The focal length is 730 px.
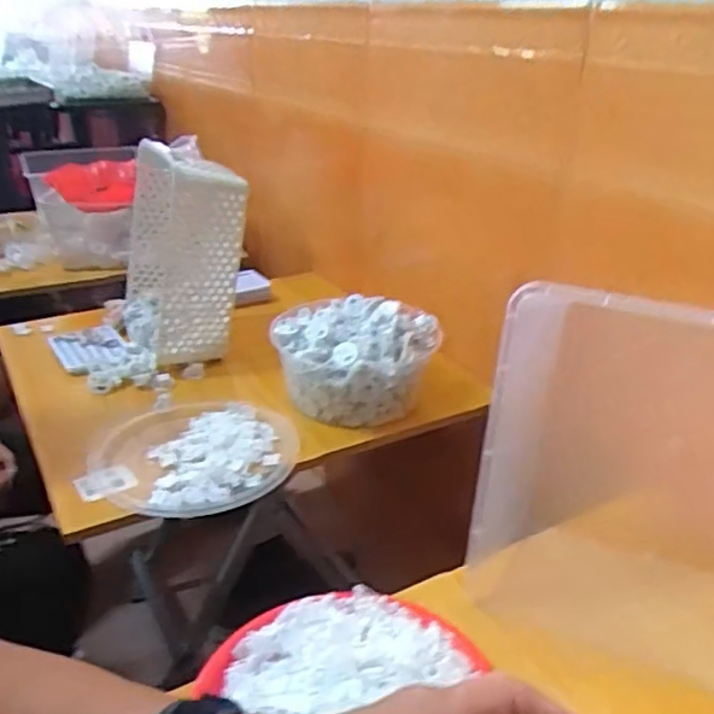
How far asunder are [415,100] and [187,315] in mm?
508

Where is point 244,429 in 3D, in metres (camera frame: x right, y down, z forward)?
(-0.137, 0.088, 0.879)

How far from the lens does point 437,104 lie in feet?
3.73

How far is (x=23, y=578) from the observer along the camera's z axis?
30.89 inches

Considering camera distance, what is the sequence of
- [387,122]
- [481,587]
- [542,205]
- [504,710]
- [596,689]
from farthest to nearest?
1. [387,122]
2. [542,205]
3. [481,587]
4. [596,689]
5. [504,710]

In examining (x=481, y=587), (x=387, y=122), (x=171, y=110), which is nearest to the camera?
(x=481, y=587)

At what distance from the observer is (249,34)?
1.38 meters

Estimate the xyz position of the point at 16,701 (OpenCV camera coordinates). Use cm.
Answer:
(-16.9, 17.1, 36.0)

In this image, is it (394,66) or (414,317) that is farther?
(394,66)

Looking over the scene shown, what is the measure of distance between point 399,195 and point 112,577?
93.8 cm

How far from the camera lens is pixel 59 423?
92.3cm

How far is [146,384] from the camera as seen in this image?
97.1 cm

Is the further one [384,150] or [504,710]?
[384,150]

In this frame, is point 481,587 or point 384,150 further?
point 384,150

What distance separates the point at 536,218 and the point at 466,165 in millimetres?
151

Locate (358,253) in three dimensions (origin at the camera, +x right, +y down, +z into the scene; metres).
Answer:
(0.004, -0.240, 1.689)

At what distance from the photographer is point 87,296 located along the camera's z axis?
4.439 ft

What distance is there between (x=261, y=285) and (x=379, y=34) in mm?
457

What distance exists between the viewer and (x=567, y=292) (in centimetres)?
57.2

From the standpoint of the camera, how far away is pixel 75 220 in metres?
1.48

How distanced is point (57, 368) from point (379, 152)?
711 mm

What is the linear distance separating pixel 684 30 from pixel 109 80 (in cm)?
149.8

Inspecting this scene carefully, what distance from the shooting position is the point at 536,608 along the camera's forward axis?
2.132 feet
